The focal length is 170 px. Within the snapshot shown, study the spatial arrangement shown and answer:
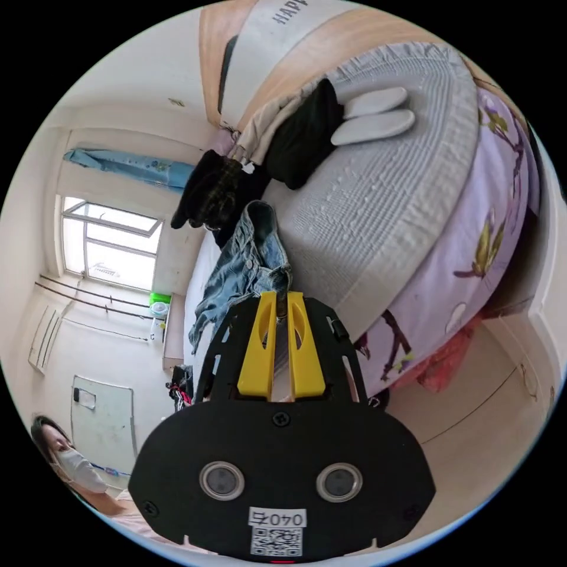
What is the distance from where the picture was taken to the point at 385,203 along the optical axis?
0.514ft

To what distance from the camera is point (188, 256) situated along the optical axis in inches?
86.20

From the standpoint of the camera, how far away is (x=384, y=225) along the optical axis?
0.516ft

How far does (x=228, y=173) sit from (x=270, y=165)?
16.3 centimetres

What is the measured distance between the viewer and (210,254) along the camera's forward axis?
1.19m

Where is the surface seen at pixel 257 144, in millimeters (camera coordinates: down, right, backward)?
(-472, -92, -415)

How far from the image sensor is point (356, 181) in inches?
7.63

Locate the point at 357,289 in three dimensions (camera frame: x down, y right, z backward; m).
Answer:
(0.000, 0.083, -0.180)

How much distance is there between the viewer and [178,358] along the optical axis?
5.732 feet

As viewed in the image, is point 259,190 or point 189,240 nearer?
point 259,190

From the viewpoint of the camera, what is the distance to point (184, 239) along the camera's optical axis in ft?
6.62

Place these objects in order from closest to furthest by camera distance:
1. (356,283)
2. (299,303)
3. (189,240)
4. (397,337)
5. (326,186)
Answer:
(299,303) < (397,337) < (356,283) < (326,186) < (189,240)

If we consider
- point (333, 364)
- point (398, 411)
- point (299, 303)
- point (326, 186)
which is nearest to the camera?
point (333, 364)

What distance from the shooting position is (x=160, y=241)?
6.272 ft

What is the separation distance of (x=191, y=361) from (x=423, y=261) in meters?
1.56

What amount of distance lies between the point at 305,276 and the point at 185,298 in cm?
279.9

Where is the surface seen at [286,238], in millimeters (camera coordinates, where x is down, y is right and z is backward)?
(-98, 2, -315)

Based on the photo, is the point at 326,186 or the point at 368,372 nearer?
the point at 368,372

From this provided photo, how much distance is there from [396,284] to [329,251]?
0.340ft

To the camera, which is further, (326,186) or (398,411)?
(398,411)

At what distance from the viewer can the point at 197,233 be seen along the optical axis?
203.1cm

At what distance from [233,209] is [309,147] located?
0.34m
